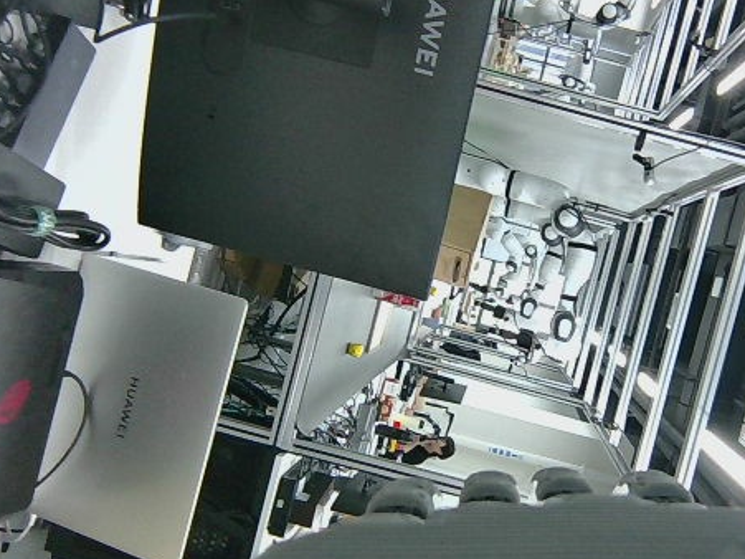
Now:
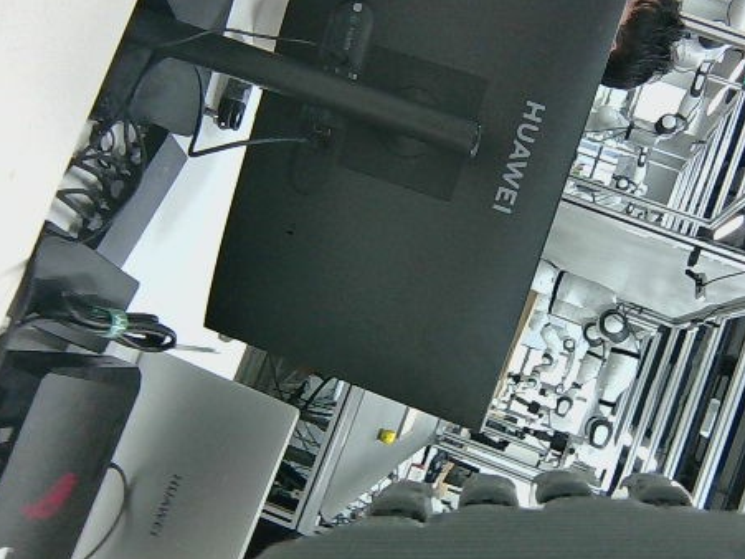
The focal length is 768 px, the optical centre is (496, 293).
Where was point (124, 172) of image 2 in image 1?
[29, 66]
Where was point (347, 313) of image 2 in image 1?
[281, 193]
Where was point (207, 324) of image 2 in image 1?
[141, 221]
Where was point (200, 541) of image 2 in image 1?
[165, 437]
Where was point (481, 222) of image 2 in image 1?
[404, 87]
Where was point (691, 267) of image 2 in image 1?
[638, 151]
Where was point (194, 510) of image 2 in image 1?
[155, 408]
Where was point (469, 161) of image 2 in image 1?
[385, 22]
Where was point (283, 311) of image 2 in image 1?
[216, 199]
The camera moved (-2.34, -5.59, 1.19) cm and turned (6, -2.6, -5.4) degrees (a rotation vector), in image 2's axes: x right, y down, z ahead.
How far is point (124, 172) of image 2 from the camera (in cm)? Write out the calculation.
Same point in image 1: (29, 66)
Lens distortion: small
Without the rotation = (29, 66) rotated by (-6, 2.6, 5.4) degrees = (106, 117)
Parallax in y = 117 - 172 = -55 px
Pixels from centre = 117 - 293 = -176 px
Depth = (focal length * move down - pixels from centre * move ahead) / parallax = (768 * (-5.59) - (-176) * 1.19) / (-55) = (-4293.12 - (-209.44)) / (-55) = -4083.68 / (-55) = 74.2 cm
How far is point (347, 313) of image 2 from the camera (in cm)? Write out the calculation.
Same point in image 1: (281, 193)
Lens distortion: small
Without the rotation = (281, 193) rotated by (-6, 2.6, 5.4) degrees = (326, 257)
Parallax in y = 257 - 313 = -56 px
Pixels from centre = 257 - 293 = -36 px
Depth = (focal length * move down - pixels from centre * move ahead) / parallax = (768 * (-5.59) - (-36) * 1.19) / (-56) = (-4293.12 - (-42.84)) / (-56) = -4250.28 / (-56) = 75.9 cm
